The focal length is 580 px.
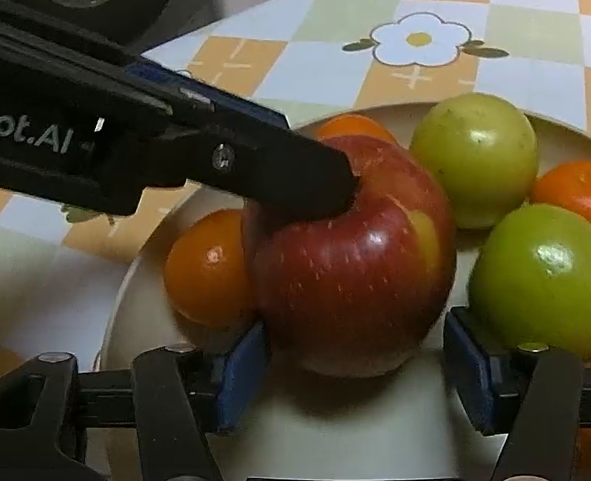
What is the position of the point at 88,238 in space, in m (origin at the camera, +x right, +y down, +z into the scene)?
(-0.096, 0.001, 0.256)

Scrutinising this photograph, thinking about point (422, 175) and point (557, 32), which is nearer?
point (422, 175)

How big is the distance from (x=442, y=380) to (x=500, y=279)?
0.04 meters

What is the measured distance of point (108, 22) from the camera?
97.7cm

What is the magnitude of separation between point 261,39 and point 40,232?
16.8 centimetres

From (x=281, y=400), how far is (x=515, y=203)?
0.327 feet

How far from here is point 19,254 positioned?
260 millimetres

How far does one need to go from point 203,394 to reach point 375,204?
57 millimetres

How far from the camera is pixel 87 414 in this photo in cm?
9.1

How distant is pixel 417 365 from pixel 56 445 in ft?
0.43

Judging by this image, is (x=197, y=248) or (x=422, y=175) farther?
(x=197, y=248)

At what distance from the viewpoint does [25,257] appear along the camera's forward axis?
0.26 m

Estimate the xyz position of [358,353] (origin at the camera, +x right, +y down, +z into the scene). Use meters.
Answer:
(0.014, 0.026, 0.129)

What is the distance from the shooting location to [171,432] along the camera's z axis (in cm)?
7.4

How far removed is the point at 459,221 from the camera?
18.8 centimetres

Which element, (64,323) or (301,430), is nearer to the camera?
(301,430)

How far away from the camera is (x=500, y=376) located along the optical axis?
98 mm

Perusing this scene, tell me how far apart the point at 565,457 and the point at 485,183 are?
0.413ft

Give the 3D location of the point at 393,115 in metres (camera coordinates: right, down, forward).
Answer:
(0.038, -0.049, 0.221)

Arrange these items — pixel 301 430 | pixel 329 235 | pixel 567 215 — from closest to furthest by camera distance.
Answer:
pixel 329 235, pixel 567 215, pixel 301 430

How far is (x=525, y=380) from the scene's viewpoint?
0.315 ft

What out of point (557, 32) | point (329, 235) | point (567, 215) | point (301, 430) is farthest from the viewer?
point (557, 32)

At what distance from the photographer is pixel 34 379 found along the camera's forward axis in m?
0.08
